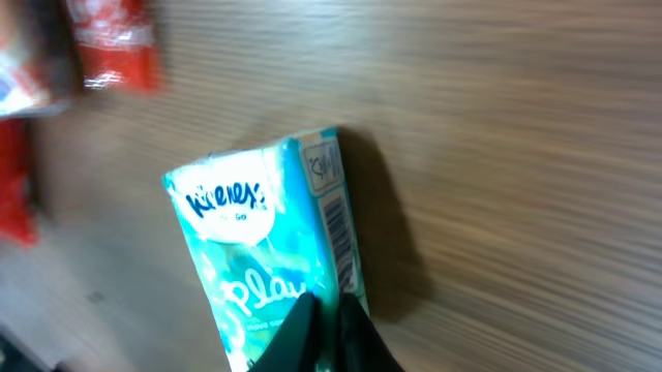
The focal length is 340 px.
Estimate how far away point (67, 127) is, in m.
0.173
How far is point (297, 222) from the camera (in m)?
0.082
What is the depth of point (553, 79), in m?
0.066
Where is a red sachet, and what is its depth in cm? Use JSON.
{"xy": [114, 27], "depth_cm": 11.5}
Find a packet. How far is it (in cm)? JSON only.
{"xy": [261, 197], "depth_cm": 8.3}
